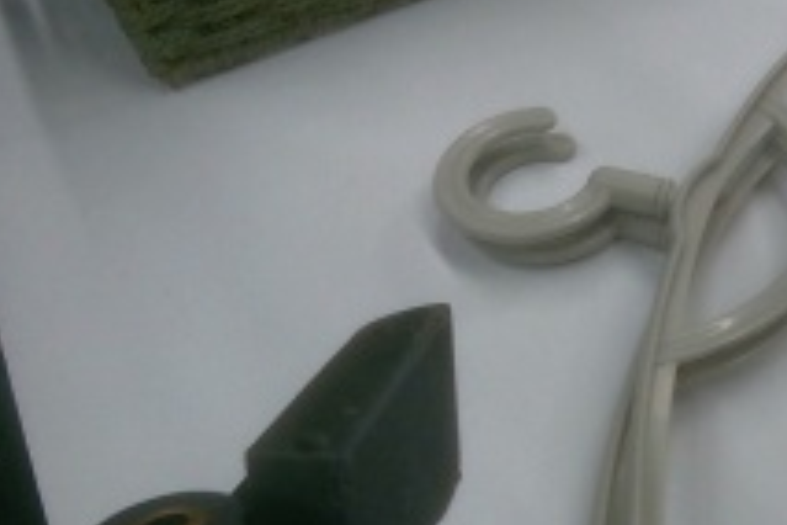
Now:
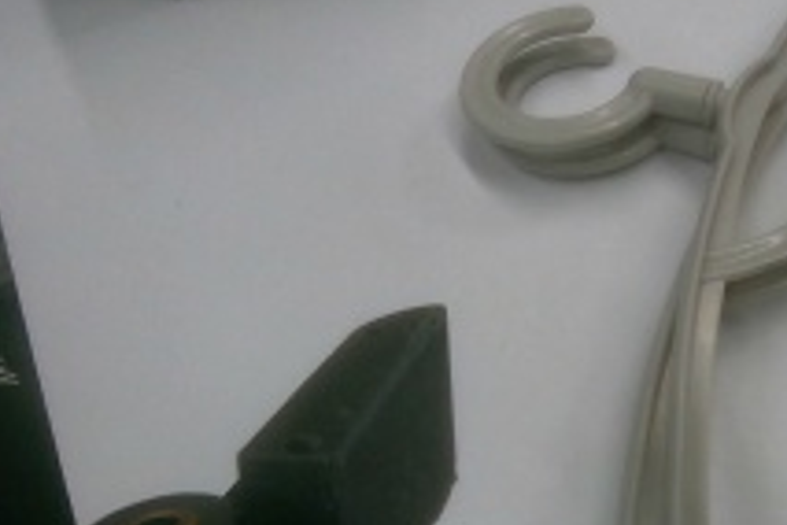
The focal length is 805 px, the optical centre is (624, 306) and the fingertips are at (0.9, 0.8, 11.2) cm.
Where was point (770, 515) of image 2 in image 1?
out of view
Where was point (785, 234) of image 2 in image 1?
[733, 318]
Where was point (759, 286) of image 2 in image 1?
[708, 367]
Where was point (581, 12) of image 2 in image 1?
[545, 113]
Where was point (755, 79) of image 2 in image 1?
[703, 175]
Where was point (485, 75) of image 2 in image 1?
[457, 171]
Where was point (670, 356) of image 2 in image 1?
[629, 426]
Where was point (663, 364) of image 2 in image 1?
[622, 434]
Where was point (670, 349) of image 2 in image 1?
[629, 420]
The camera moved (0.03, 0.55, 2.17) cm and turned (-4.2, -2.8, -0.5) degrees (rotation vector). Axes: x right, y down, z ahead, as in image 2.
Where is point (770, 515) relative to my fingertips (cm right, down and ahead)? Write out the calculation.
Same point in image 1: out of view, so can't triangulate
Depth by eye ≈ 18.4 cm
Right of the camera = (x - centre x) × depth / focal length = (770 - 624) × 18.4 / 805 = 3.3 cm
Down from the camera = (y - centre y) × depth / focal length = (515 - 306) × 18.4 / 805 = 4.8 cm
Offset = (right, down, depth) - fingertips = (3.3, 4.8, 18.4) - (0.9, 0.8, 11.2) = (2.4, 4.0, 7.2) cm
Would closing now pinch that exact spot? no
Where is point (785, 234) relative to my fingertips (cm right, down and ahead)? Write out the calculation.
Same point in image 1: (733, 318)
Lens distortion: small
Without the rotation = (733, 318) rotated by (4.2, 2.8, 0.5) degrees = (774, 260)
Shift in y = 260 - 234 = 26 px
Pixels from centre = 260 - 306 = -46 px
Depth = (focal length × move down - pixels from centre × move ahead) / shift = (805 × 0.55 - (-46) × 2.17) / 26 = (442.75 - (-99.82)) / 26 = 542.57 / 26 = 20.9 cm
Right of the camera = (x - centre x) × depth / focal length = (785 - 624) × 20.9 / 805 = 4.2 cm
Down from the camera = (y - centre y) × depth / focal length = (234 - 306) × 20.9 / 805 = -1.9 cm
Offset = (right, down, depth) - fingertips = (4.2, -1.9, 20.9) - (0.9, 0.8, 11.2) = (3.3, -2.7, 9.7) cm
Would closing now pinch that exact spot? no
